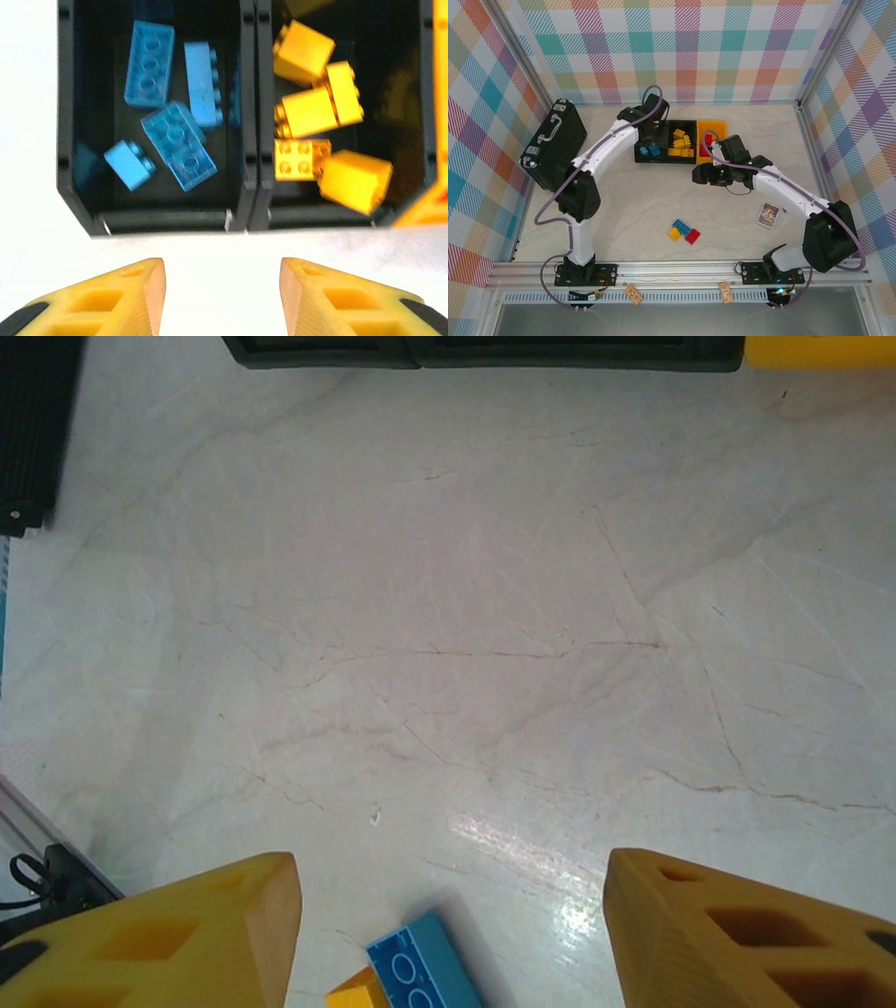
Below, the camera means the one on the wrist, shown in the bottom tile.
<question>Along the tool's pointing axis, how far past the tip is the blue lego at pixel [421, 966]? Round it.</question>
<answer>0.09 m</answer>
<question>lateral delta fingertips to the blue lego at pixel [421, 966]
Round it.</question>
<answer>0.01 m to the left</answer>
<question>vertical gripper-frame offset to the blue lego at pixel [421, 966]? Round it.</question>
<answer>0.15 m down</answer>
